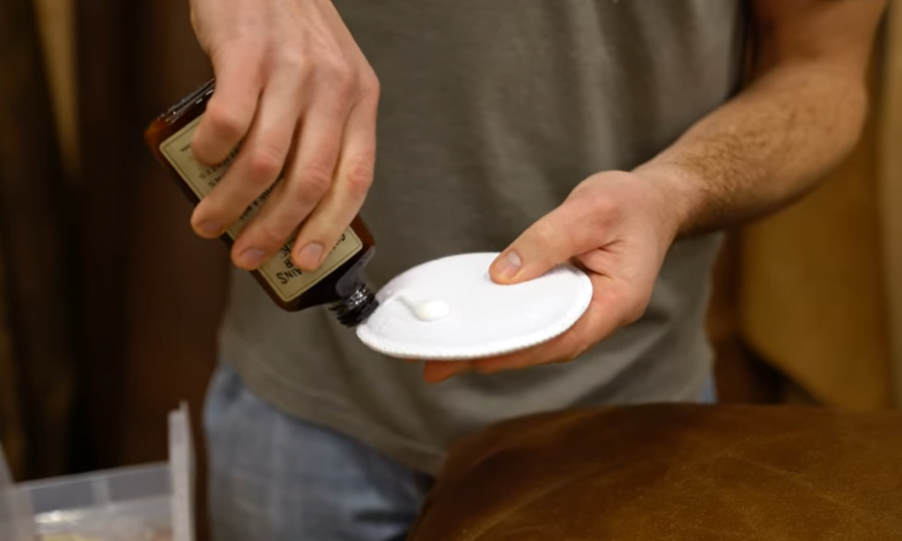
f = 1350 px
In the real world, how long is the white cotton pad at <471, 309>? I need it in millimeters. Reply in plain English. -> The actual length of the white cotton pad at <471, 309> is close to 111 mm.
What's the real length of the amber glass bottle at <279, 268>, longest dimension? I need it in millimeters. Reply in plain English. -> End to end, the amber glass bottle at <279, 268> spans about 138 mm.
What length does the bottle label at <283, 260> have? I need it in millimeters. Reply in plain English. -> At its longest, the bottle label at <283, 260> measures roughly 98 mm.
